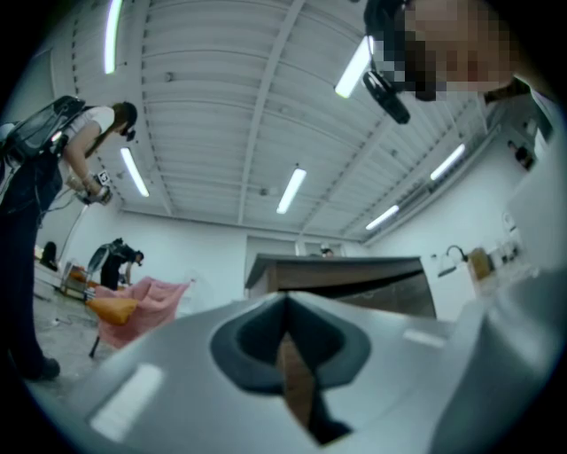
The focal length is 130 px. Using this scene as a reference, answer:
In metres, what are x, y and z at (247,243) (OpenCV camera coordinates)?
(-1.010, 0.420, 3.530)

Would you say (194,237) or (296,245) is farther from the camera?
(296,245)

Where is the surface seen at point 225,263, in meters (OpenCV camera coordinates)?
(-1.415, 0.856, 2.968)

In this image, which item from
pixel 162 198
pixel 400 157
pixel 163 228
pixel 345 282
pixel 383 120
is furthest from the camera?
pixel 163 228

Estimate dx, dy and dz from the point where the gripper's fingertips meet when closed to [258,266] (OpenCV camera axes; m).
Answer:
(-0.068, 0.034, 0.183)

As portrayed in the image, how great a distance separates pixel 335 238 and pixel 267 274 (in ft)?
15.643

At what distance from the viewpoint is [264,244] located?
3707 millimetres

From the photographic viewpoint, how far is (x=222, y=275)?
2.809 m

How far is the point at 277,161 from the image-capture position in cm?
222.1

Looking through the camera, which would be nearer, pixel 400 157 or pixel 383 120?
pixel 383 120

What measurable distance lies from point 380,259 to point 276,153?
7.331 feet

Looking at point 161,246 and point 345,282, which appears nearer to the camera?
point 345,282

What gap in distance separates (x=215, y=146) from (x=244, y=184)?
0.842 m

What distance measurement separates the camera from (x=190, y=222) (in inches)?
122.27

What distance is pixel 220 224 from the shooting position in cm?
341.4

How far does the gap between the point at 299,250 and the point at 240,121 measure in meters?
3.423

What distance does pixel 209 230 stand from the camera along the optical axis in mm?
3222

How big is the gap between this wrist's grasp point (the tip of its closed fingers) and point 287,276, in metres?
0.144

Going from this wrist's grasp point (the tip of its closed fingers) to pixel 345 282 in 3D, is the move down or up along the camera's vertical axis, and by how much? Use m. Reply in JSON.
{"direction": "down", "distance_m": 0.074}

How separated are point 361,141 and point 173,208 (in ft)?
14.528

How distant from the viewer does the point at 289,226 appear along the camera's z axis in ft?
13.023

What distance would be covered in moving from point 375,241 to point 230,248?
5244mm

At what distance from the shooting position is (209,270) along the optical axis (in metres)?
2.750

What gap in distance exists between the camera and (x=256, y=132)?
63.15 inches

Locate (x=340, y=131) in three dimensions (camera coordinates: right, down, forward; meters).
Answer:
(0.892, -1.541, 1.762)

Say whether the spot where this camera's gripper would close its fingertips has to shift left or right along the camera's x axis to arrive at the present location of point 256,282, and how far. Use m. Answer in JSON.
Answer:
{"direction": "left", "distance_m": 0.098}

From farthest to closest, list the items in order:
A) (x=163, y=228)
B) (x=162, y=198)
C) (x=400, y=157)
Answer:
(x=163, y=228)
(x=162, y=198)
(x=400, y=157)
